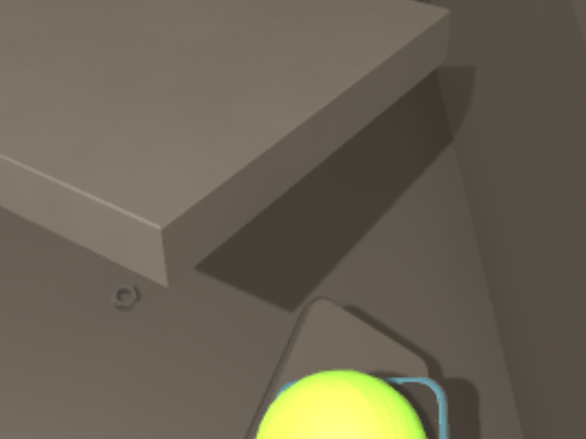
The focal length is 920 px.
<question>Compute the depth difference, pixel [494, 310] minus pixel [332, 49]. Measure in centimeters. Just the number.</question>
<answer>14.8</answer>
<question>What depth does the camera see pixel [297, 196] at in centimeters? Just the number.</question>
<answer>57.1</answer>
<question>Pixel [514, 240] is how far from the camera in centimeters? Just the number.</question>
<answer>51.8</answer>
<question>How far is pixel [282, 60] away from pixel [332, 49] in centimeters? Just the number.</question>
<answer>2.4</answer>
<question>What's the depth to pixel [64, 345] in centimeters? Just the number.</question>
<answer>49.7</answer>
